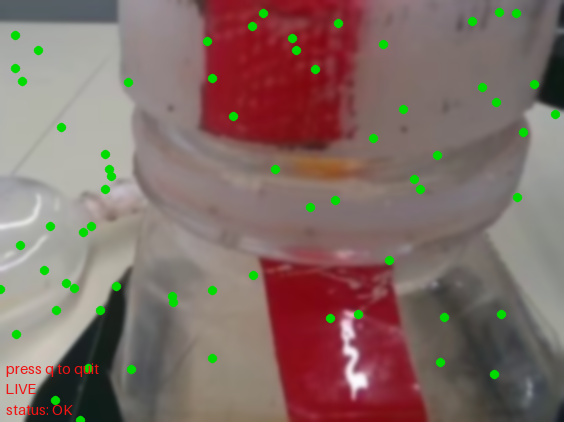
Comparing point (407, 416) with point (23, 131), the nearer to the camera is point (407, 416).
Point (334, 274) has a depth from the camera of 6 centimeters.
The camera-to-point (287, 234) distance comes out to 6 centimeters.
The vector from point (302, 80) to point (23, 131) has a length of 40 centimeters.
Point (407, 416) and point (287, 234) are 2 centimeters apart.
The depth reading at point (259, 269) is 6 centimeters.
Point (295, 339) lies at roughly 6 centimeters from the camera.
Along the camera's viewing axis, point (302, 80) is 6 centimeters out.
